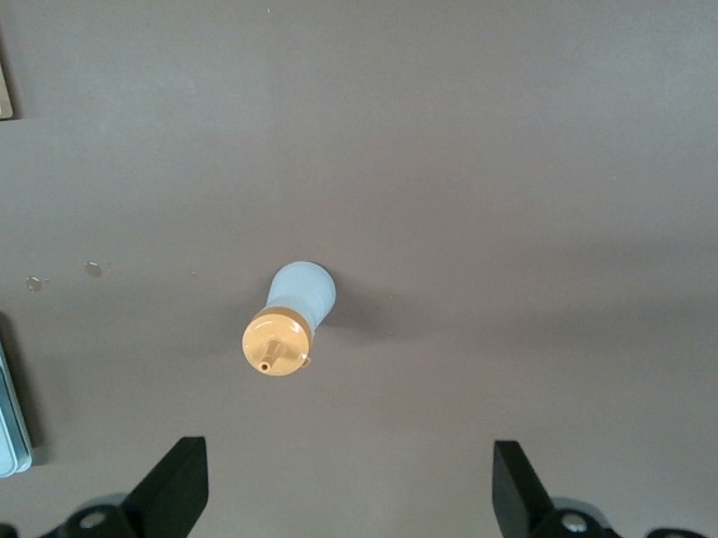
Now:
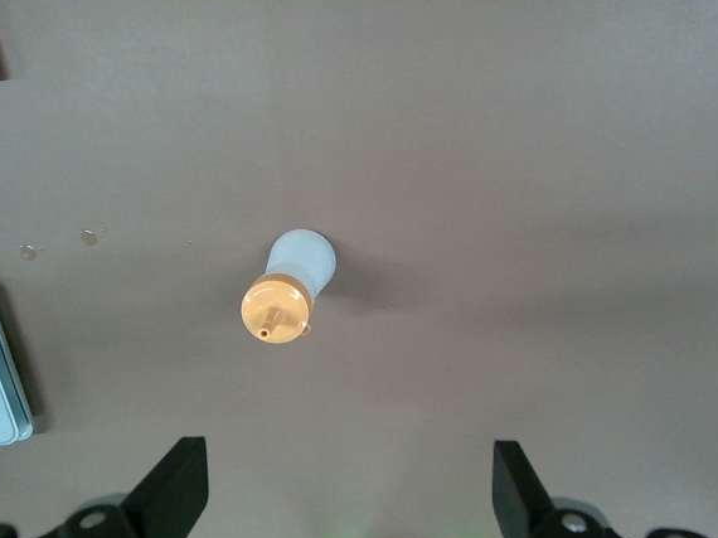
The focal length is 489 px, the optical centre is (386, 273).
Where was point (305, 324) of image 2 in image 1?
[305, 356]
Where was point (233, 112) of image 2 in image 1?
[237, 149]
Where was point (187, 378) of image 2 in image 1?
[187, 409]
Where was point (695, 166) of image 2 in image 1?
[687, 199]
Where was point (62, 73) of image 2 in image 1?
[72, 112]
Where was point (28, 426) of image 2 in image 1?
[27, 458]
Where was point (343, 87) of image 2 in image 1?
[343, 124]
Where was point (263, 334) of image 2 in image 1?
[264, 367]
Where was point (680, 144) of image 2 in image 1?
[671, 177]
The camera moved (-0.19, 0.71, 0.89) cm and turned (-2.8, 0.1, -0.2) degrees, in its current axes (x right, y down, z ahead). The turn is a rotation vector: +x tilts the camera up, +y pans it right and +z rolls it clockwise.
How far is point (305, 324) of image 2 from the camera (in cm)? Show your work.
Match in image 1: (305, 356)
Lens distortion: small
Corrected for the turn = (305, 356) rotated by (2.8, -0.1, 0.2) degrees = (304, 331)
Parallax in y = 331 - 324 = 7 px, too small to triangulate
Depth ≈ 37.8 cm
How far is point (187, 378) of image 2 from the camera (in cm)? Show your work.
Match in image 1: (187, 409)
Lens distortion: small
Corrected for the turn = (187, 409) rotated by (2.8, -0.1, 0.2) degrees = (188, 383)
Parallax in y = 383 - 378 = 5 px, too small to triangulate
Depth ≈ 57.7 cm
